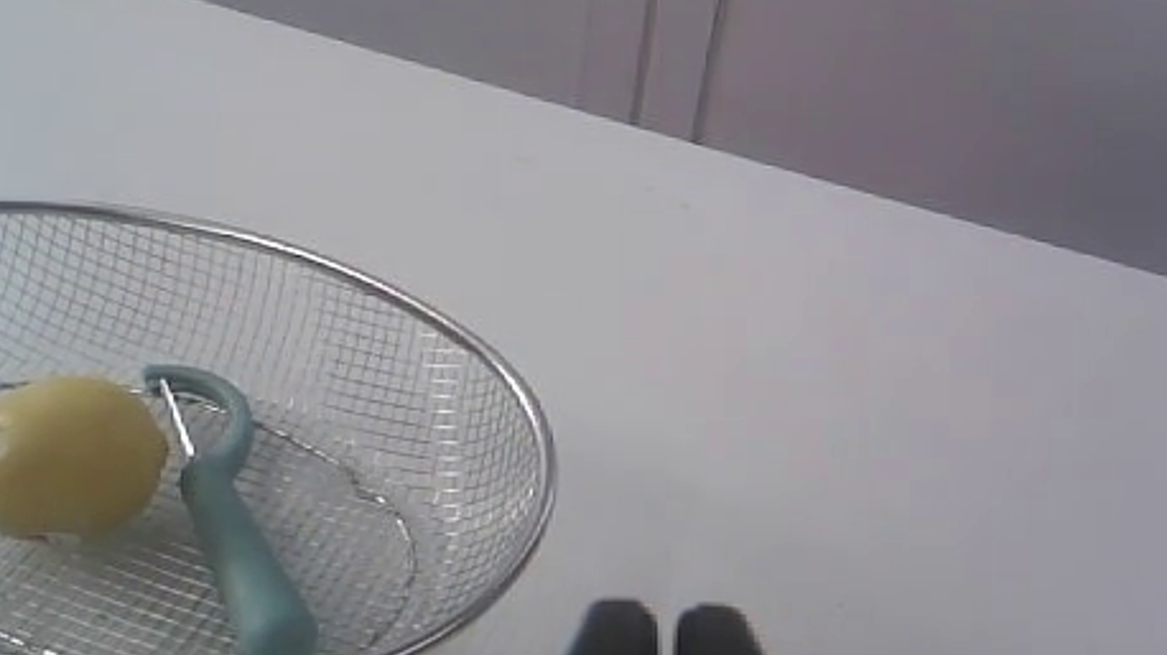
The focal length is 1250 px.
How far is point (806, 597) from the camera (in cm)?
50.0
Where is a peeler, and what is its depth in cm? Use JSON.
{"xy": [276, 633], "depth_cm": 41.3}
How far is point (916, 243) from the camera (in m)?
0.72
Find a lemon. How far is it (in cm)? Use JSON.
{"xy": [67, 454], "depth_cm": 43.0}
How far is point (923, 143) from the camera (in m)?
1.21
